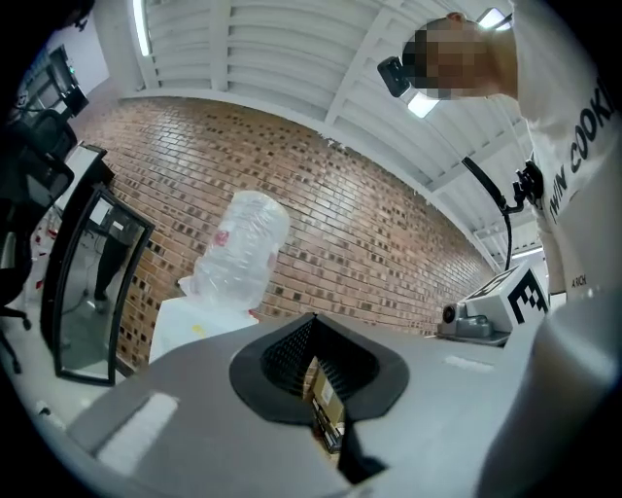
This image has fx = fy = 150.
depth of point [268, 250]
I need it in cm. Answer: About 49.3 cm.
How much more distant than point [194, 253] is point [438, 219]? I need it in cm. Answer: About 78.4 cm.
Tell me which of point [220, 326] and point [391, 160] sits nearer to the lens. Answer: Point [220, 326].
